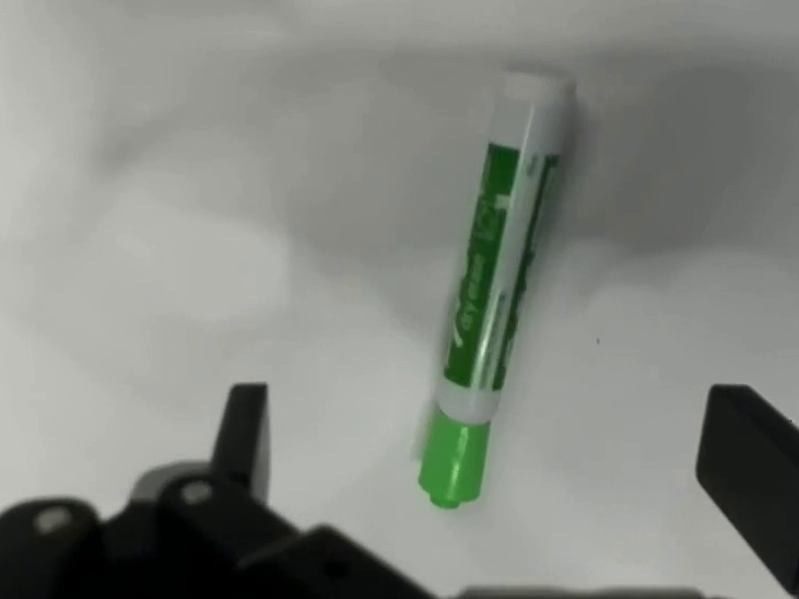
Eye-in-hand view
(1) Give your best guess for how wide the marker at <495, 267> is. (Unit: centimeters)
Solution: About 1.8 cm, judging by the image.
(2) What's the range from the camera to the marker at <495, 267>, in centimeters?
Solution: 21.4 cm.
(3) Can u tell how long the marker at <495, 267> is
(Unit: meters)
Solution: Roughly 0.124 m at its longest.
